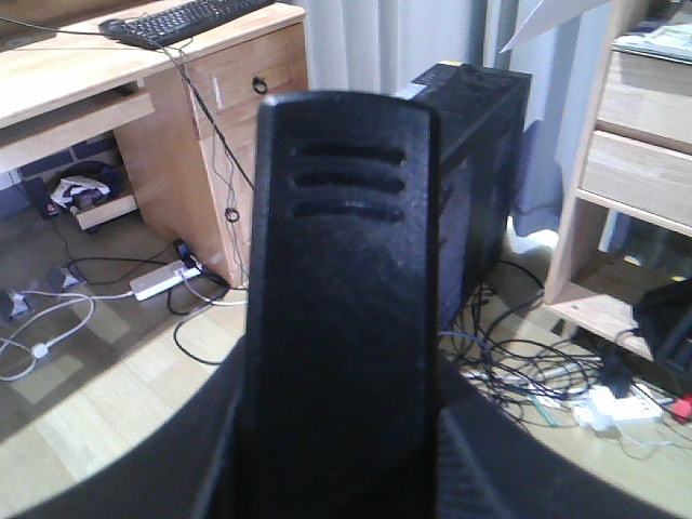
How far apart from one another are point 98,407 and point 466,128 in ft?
3.56

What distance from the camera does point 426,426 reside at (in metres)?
0.08

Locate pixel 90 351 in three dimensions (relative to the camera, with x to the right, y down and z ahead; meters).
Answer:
(-0.661, 0.321, 1.463)

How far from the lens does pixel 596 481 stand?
2.79 inches

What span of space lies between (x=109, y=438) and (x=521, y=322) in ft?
3.52

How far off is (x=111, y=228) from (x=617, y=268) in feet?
5.33

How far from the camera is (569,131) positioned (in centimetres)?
145.1

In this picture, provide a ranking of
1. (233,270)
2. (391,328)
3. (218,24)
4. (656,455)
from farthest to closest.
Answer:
(233,270)
(218,24)
(656,455)
(391,328)

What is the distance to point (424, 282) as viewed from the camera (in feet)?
0.30

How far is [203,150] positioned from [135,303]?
55.4 centimetres

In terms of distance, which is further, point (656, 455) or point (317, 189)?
point (656, 455)

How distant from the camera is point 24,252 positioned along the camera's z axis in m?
1.85

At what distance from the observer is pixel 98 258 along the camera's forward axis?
5.850 feet

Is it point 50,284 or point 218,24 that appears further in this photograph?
point 50,284

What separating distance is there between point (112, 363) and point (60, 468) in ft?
0.97

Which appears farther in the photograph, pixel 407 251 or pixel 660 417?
pixel 660 417

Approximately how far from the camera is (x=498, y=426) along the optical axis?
0.08m

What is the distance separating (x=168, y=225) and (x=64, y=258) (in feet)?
1.24

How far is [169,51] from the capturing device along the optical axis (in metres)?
1.18

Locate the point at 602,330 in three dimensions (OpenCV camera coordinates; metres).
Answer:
(0.641, 0.228, 1.273)

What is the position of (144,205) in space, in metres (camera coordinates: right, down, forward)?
(-0.643, -0.098, 1.827)

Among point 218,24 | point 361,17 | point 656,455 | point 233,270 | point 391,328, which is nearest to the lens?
point 391,328

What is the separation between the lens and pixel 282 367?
0.281 ft
